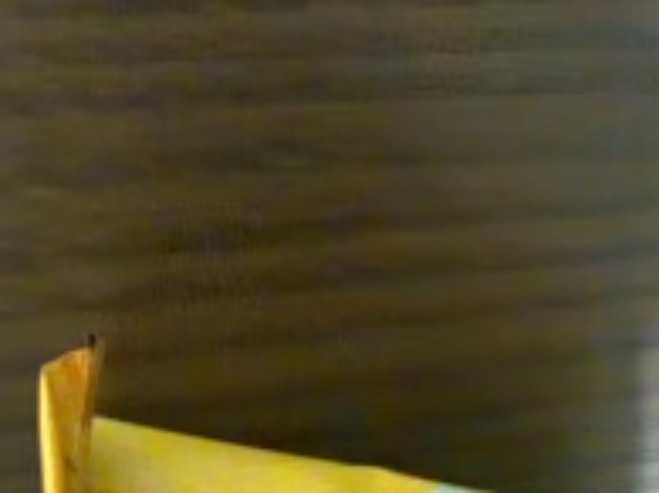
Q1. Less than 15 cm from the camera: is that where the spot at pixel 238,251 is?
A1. yes

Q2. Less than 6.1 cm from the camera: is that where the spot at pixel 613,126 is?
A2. no

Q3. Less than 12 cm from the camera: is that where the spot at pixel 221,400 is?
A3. yes

